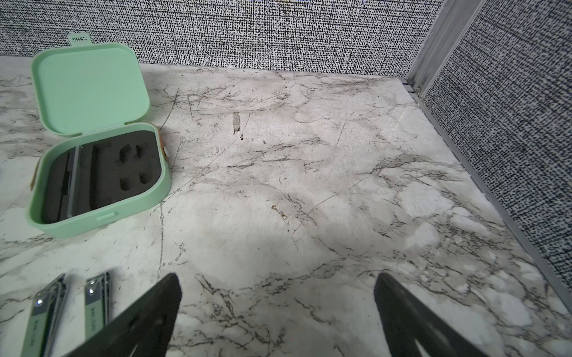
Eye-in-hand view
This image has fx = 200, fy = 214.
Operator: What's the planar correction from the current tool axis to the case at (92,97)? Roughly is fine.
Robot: Aligning the claw with the case at (92,97) in the gripper's own frame takes 0.21 metres to the left and 0.06 metres up.
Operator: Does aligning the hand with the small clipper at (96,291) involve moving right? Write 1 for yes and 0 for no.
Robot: 0
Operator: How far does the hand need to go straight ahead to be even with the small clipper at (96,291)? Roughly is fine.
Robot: The remaining forward travel before the fingers are even with the small clipper at (96,291) is 0.03 metres.
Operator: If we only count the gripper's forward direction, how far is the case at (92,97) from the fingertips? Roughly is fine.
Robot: Measured along the approach axis, the fingertips are short of the case at (92,97) by 0.17 metres.
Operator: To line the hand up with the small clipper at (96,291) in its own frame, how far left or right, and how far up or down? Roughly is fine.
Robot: To line the gripper up with the small clipper at (96,291) in its own frame, it should move 0.13 metres to the left and 0.04 metres down.
